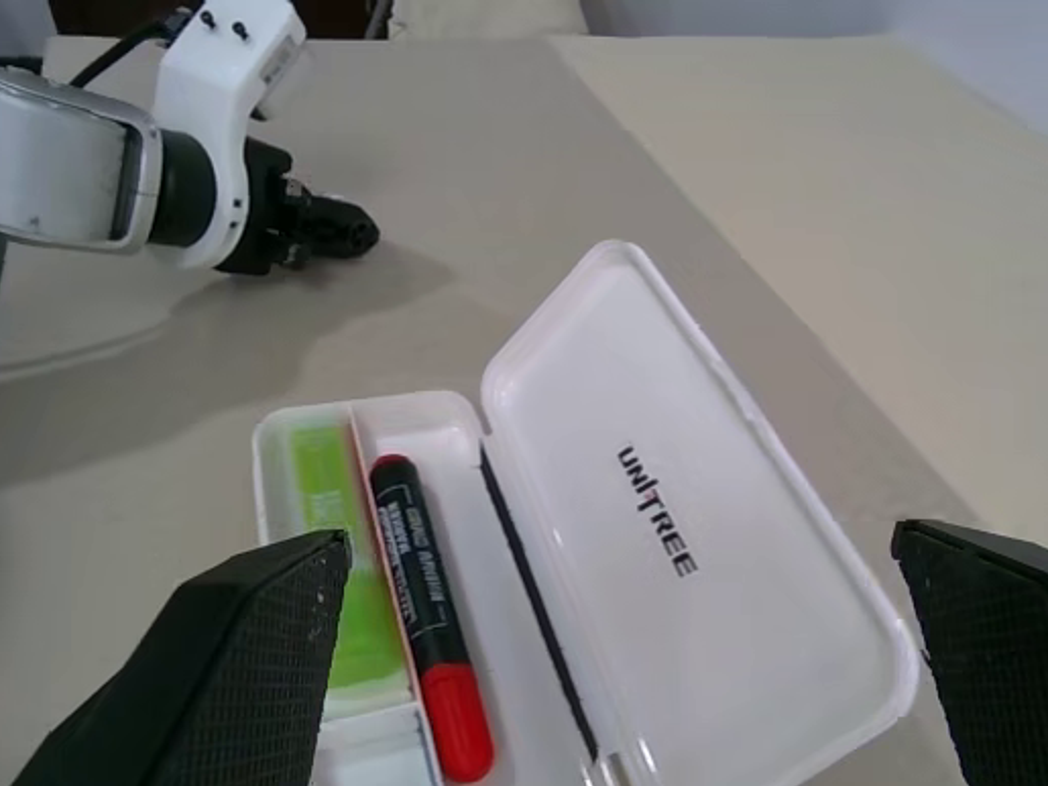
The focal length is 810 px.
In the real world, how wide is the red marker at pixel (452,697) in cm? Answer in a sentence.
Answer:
Edge to edge, the red marker at pixel (452,697) spans 1.6 cm.
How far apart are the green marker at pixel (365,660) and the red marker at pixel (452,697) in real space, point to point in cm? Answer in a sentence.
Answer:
The green marker at pixel (365,660) and the red marker at pixel (452,697) sit about 3.4 cm from each other.
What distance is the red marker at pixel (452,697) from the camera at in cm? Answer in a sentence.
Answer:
The image puts the red marker at pixel (452,697) at a depth of 23.5 cm.
